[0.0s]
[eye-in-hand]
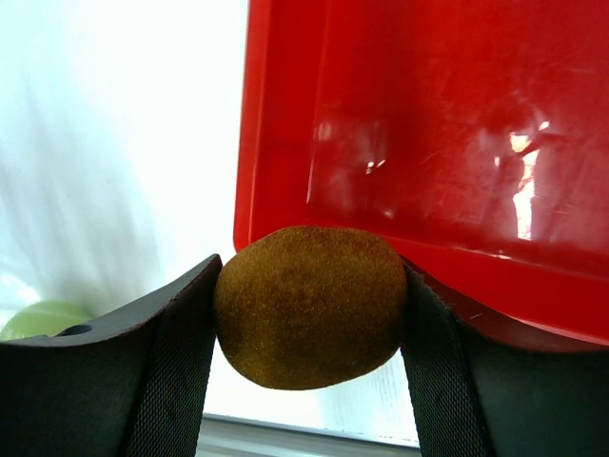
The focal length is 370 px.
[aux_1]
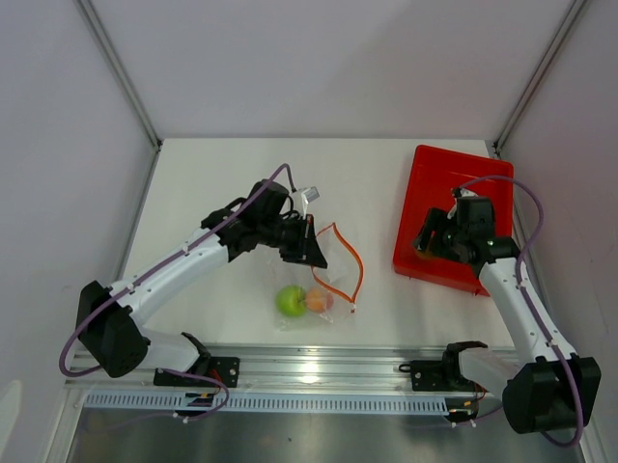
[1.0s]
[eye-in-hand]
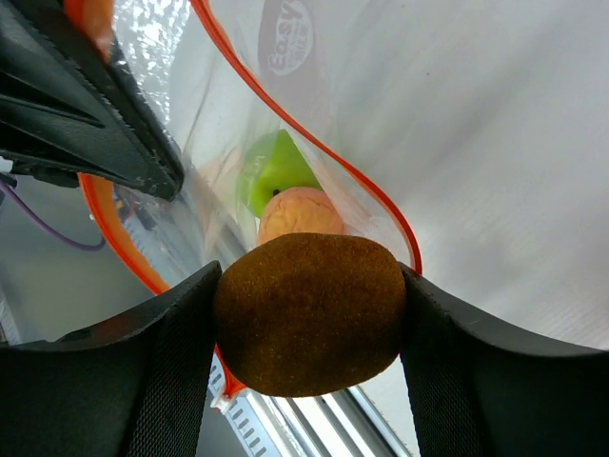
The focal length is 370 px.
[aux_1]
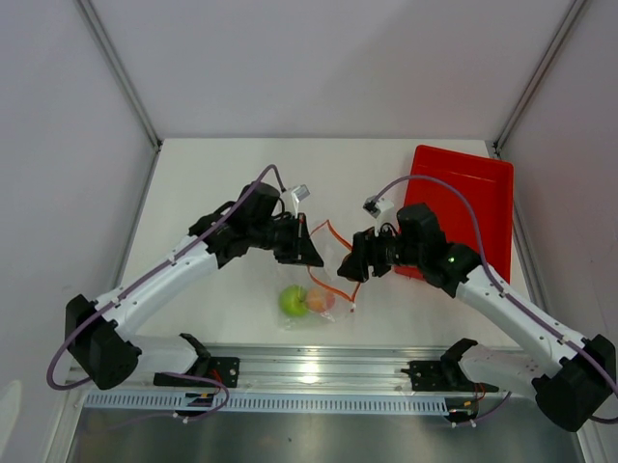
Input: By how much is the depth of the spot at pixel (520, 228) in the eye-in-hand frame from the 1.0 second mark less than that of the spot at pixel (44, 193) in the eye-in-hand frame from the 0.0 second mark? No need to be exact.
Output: 0.10 meters.
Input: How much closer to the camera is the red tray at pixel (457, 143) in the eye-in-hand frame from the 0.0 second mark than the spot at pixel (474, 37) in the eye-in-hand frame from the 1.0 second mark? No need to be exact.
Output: 0.05 meters.
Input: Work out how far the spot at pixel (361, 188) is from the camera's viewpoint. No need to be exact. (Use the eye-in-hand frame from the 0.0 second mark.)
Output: About 0.26 meters.
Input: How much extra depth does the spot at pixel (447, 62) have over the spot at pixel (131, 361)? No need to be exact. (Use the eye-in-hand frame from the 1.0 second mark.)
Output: About 0.22 meters.
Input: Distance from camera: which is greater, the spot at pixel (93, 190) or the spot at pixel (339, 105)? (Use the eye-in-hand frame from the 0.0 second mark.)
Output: The spot at pixel (93, 190).
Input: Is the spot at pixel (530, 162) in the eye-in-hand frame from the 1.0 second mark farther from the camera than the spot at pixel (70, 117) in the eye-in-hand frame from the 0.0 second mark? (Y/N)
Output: N.
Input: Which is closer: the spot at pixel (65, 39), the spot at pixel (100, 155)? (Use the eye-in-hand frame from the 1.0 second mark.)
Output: The spot at pixel (65, 39).
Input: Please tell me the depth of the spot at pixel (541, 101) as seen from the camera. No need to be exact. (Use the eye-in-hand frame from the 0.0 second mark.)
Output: About 0.22 meters.
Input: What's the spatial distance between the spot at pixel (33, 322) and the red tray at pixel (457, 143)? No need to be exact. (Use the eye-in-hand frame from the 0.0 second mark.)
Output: About 0.41 meters.
